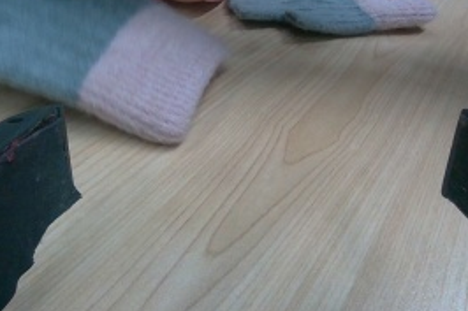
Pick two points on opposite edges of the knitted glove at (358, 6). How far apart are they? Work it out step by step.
Real span ~ 15.9 cm
Edge pixels: (229, 4), (435, 8)
Span in the image = sqrt((435 - 229)**2 + (8 - 4)**2) = 206 px
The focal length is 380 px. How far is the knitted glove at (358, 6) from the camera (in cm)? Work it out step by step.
Depth = focal length * real span / span in the image = 380 * 15.9 / 206 = 29.3 cm
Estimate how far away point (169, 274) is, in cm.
13.3
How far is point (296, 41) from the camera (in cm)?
27.6
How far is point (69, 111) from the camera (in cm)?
20.2
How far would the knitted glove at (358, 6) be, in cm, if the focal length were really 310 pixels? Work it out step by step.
Depth = focal length * real span / span in the image = 310 * 15.9 / 206 = 23.9 cm
